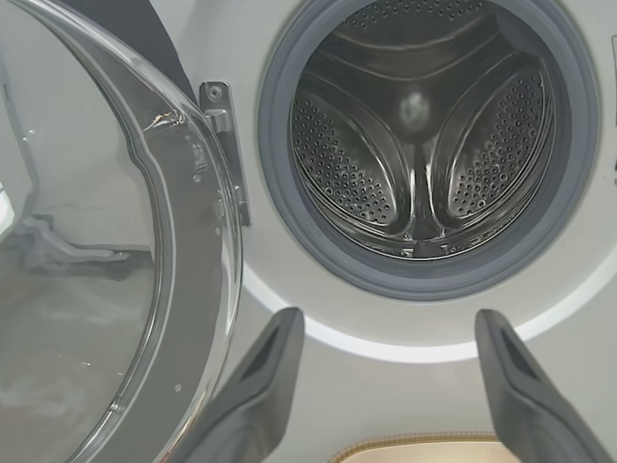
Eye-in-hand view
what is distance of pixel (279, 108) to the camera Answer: 41.8 centimeters.
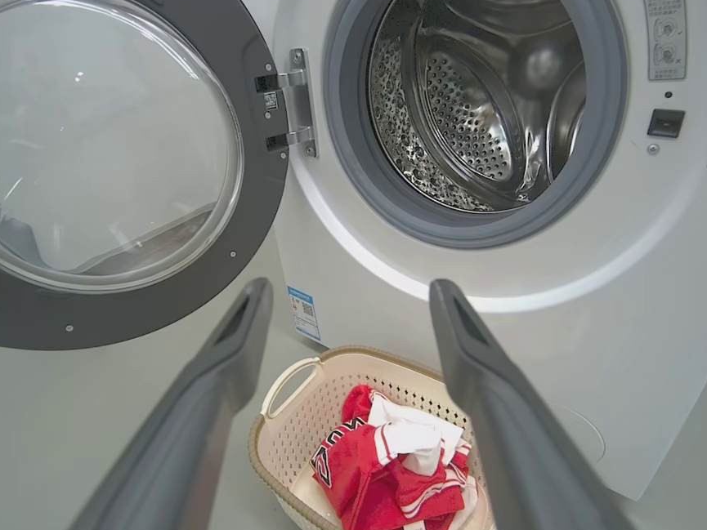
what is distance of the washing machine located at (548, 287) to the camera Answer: 42.8 centimeters.
